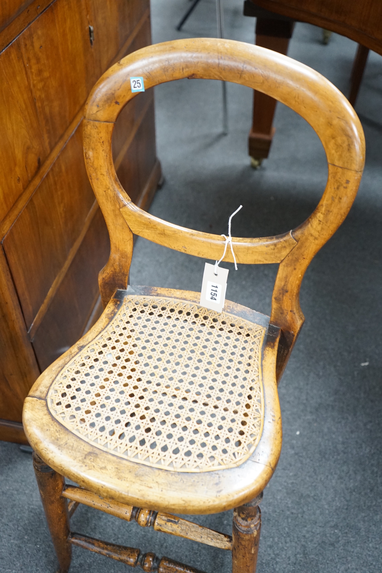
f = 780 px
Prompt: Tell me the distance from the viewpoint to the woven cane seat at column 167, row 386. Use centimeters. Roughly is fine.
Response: 101 centimeters

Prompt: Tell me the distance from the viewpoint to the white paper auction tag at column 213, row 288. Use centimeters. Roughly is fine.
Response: 106 centimeters

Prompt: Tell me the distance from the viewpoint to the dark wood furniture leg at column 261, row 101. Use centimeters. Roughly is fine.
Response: 188 centimeters

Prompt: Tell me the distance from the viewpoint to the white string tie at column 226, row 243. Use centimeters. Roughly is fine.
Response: 104 centimeters

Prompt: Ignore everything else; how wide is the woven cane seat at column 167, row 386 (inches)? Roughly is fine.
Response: 11 inches

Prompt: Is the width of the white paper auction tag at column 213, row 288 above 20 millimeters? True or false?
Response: True

